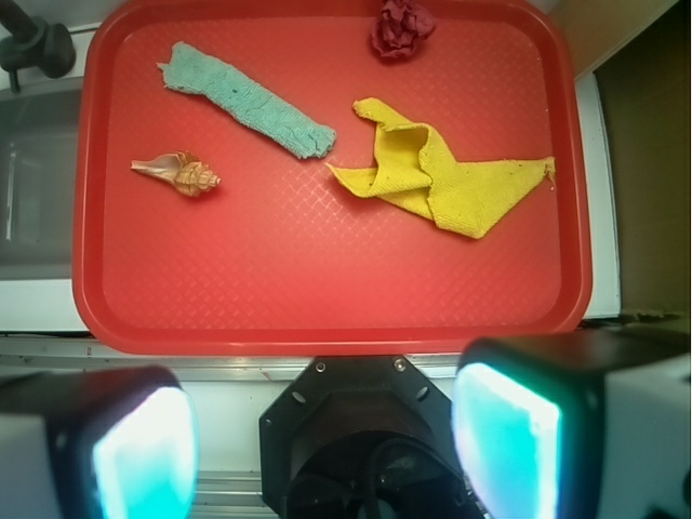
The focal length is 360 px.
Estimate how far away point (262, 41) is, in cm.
28.6
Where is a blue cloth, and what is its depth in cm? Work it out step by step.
Position in the image: (250, 100)
Opposite edges: (236, 121), (257, 83)
Size in the image = sqrt((257 - 236)**2 + (121 - 83)**2) = 43 px
Real size ~ 3.4 cm
Depth = focal length * real size / size in the image = 360 * 3.4 / 43 = 28.5 cm
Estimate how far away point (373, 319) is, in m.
0.276
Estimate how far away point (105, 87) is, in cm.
27.8
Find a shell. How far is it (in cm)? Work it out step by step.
Position in the image: (178, 172)
Opposite edges: (170, 184), (185, 152)
Size in the image = sqrt((185 - 170)**2 + (184 - 152)**2) = 35 px
Real size ~ 2.6 cm
Depth = focal length * real size / size in the image = 360 * 2.6 / 35 = 26.7 cm
